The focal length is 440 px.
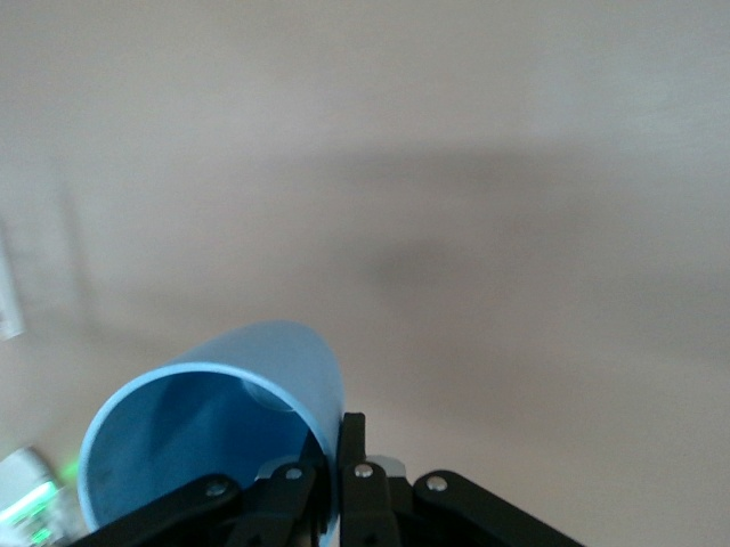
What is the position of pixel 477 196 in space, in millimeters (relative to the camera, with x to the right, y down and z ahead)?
(97, -70, 392)

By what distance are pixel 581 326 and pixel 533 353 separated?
0.164ft

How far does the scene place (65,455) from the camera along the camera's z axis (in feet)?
2.778

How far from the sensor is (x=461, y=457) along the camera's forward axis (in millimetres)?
475

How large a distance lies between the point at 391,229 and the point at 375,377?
0.558 feet

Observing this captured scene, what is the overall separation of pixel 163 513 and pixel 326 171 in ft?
1.256

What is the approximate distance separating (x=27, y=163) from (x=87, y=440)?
0.695 metres

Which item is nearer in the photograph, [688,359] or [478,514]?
[478,514]

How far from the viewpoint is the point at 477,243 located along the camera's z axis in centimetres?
40.3

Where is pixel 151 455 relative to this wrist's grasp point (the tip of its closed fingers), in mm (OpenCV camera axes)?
(-71, 9, 2)

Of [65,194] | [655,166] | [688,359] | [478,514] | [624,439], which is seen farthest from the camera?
[65,194]

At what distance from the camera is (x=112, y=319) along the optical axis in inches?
26.24

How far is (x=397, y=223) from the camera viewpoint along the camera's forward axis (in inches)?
16.95

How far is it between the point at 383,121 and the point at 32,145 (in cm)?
55.0

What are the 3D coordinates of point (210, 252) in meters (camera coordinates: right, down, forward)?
(-0.195, -0.028, 0.546)

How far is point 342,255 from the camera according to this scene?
1.531ft

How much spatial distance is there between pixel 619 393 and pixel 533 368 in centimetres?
7.4

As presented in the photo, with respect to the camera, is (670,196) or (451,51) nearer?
(670,196)

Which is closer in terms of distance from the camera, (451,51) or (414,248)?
(451,51)

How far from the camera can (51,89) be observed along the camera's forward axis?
58.5 centimetres

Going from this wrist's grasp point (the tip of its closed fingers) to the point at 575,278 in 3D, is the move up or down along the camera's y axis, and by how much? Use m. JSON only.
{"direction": "up", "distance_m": 0.057}

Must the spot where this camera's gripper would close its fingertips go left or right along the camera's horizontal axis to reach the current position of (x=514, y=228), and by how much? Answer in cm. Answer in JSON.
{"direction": "right", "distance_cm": 13.9}

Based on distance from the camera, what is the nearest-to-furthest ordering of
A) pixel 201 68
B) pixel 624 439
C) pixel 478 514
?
pixel 478 514
pixel 624 439
pixel 201 68

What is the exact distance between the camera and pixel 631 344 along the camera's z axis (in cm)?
37.2

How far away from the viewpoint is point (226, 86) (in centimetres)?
47.0

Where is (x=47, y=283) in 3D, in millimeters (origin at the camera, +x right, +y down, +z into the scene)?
(-523, 13, 714)

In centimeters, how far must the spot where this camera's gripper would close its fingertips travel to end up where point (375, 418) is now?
36.0
